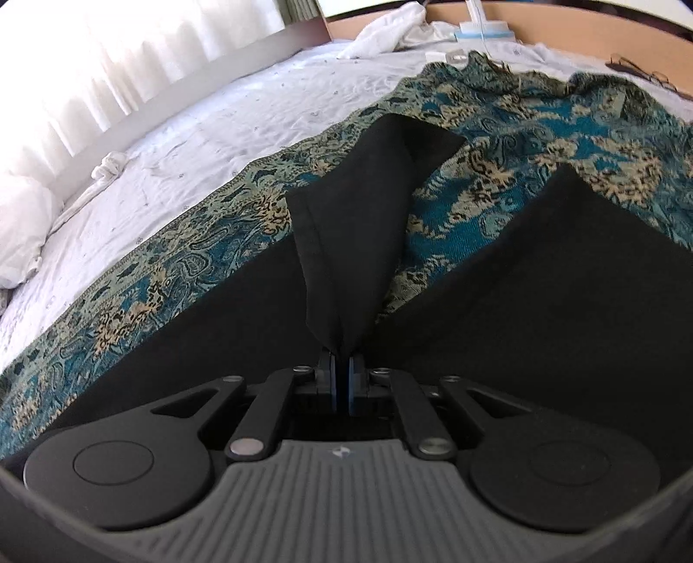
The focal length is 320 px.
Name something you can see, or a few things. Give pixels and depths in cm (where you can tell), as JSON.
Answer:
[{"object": "white garment", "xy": [381, 30], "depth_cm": 63.1}, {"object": "blanket", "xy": [541, 143], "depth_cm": 23.4}, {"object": "pants", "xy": [359, 225]}, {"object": "knotted white cloth", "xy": [108, 166], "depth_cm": 77.6}]

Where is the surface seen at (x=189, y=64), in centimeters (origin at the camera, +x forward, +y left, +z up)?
(103.8, 64.4, 89.1)

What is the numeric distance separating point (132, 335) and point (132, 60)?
1318 mm

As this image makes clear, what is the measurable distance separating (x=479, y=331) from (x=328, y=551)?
0.463 feet

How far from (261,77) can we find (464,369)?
45.96 inches

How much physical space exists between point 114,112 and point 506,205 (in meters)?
1.439

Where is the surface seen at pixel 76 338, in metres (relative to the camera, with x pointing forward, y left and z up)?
(0.282, 0.313, -0.073)

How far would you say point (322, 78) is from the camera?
2.046ft

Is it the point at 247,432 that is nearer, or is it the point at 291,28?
the point at 247,432

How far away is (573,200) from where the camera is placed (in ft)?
0.575

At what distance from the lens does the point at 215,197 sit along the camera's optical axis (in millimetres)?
376

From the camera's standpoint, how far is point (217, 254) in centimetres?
28.8

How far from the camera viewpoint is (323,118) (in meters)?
0.438

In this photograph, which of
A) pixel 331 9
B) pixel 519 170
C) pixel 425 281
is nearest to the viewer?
pixel 425 281

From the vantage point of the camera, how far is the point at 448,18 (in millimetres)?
636

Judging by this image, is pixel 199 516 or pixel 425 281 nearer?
pixel 199 516

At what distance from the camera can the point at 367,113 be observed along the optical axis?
368 mm

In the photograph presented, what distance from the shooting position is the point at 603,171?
18.8 centimetres
